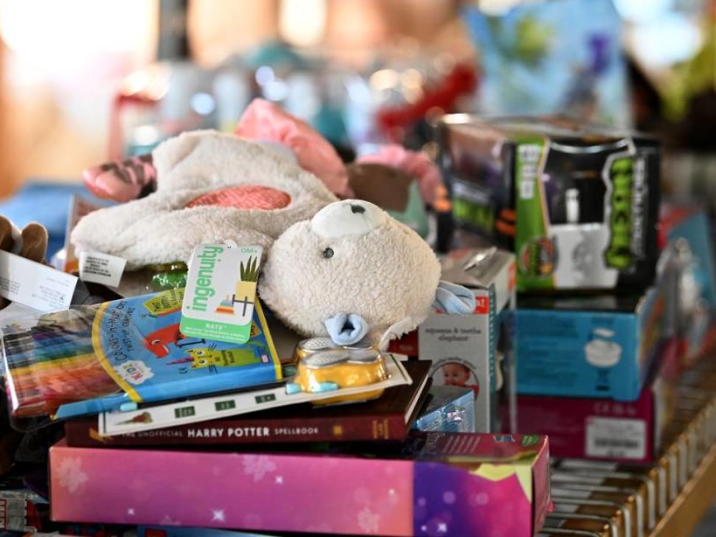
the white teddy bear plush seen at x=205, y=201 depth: 118.9 centimetres
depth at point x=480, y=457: 100.5 centimetres
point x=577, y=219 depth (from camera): 138.0 centimetres
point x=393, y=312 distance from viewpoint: 106.9 centimetres
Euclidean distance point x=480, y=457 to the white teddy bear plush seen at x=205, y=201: 29.9 centimetres
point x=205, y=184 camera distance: 122.0 centimetres
